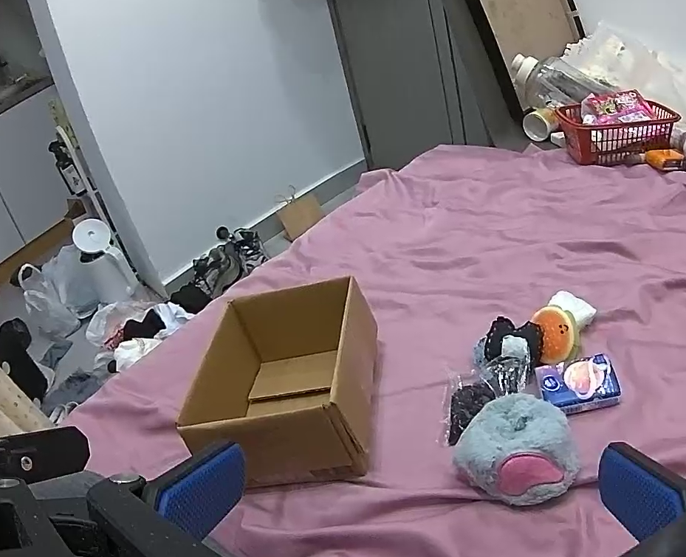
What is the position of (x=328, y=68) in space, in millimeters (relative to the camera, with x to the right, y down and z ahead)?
(-68, -745, 1864)

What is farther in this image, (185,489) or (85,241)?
(85,241)

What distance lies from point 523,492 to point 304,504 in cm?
19.8

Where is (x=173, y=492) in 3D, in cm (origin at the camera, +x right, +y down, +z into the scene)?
(-3.4, 4.1, 9.9)

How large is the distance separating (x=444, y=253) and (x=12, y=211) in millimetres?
2399

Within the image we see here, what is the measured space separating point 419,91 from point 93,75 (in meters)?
1.009

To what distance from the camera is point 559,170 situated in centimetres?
81.9

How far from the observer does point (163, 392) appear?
66.2 centimetres

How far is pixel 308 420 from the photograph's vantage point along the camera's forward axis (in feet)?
1.425

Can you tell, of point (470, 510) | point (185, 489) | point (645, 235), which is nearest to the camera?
point (185, 489)

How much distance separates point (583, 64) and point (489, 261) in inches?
23.93

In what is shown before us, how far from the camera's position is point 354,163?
207.1cm

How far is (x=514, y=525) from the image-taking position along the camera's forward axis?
0.380m

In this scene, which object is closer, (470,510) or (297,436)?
(470,510)

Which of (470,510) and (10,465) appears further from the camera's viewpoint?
(470,510)

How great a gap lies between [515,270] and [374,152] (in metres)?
1.492

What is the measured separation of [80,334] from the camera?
67.58 inches

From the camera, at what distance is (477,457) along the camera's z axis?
392 millimetres

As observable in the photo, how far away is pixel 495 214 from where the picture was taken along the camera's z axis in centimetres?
76.8

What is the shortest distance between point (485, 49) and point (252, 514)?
93.2 centimetres

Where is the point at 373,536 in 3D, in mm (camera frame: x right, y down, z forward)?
(20, 205, 406)

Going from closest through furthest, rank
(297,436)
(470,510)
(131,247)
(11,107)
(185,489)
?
(185,489) < (470,510) < (297,436) < (131,247) < (11,107)

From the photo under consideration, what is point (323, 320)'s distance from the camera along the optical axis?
2.021 feet
